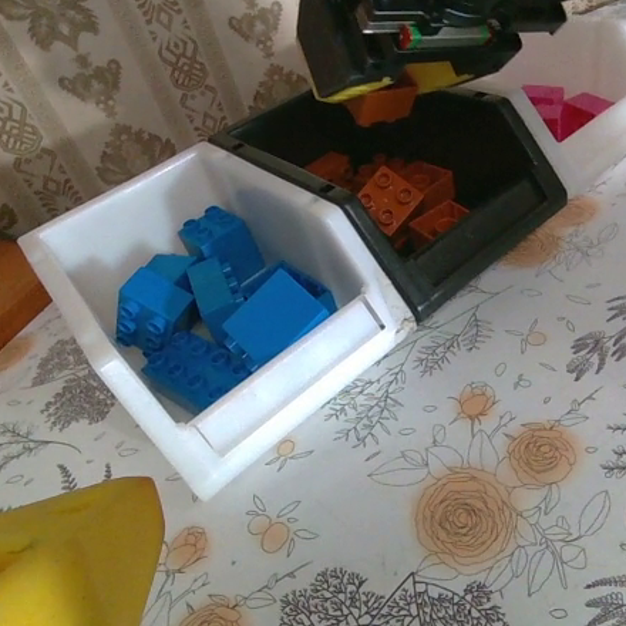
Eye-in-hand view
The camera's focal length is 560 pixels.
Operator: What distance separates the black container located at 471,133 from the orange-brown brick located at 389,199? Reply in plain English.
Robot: Somewhere around 6.2 cm.
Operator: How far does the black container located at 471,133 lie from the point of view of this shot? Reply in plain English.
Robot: 32.5 cm.
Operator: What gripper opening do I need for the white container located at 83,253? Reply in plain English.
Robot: 12.0 cm
